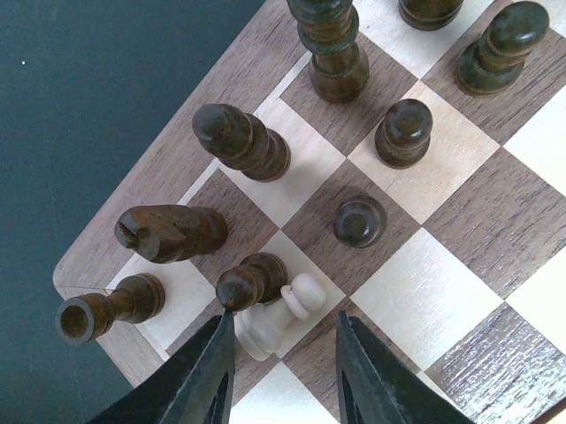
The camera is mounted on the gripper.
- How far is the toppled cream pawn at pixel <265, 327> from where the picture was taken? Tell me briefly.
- About 102 mm.
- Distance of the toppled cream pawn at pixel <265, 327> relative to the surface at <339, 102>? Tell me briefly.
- roughly 71 mm
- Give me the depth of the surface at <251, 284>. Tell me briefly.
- The surface at <251, 284> sits about 91 mm away.
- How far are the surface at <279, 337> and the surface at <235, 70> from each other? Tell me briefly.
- Looks like 87 mm.
